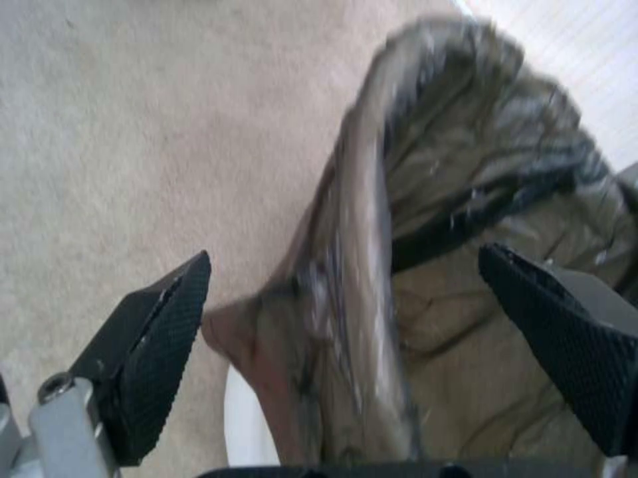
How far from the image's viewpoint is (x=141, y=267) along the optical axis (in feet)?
1.024

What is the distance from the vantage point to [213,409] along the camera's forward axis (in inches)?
11.53

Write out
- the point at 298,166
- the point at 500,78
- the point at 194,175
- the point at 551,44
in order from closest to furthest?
the point at 500,78
the point at 194,175
the point at 298,166
the point at 551,44

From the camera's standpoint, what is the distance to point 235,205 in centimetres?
38.7

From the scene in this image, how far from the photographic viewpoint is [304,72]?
0.524 meters

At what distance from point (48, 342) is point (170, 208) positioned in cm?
13.7

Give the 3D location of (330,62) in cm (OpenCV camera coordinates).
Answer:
(2.2, -23.8, 56.7)

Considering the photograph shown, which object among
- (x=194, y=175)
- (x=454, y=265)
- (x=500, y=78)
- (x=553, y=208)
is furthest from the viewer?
(x=194, y=175)

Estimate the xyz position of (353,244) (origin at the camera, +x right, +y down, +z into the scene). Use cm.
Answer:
(1.1, 0.0, 10.0)

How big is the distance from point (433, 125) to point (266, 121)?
28.4cm

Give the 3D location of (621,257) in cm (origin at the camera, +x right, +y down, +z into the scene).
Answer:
(20.0, 0.7, 21.3)

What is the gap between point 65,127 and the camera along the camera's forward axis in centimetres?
31.1

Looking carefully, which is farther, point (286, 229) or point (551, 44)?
point (551, 44)

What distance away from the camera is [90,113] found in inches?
12.92

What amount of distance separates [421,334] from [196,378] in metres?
0.228

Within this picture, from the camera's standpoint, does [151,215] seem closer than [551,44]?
Yes

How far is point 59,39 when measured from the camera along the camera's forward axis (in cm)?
33.7

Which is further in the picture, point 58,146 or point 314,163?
point 314,163

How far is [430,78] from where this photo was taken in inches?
6.42

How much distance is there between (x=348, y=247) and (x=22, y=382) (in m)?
0.285

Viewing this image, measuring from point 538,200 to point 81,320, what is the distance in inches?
14.74

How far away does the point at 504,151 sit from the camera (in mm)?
231
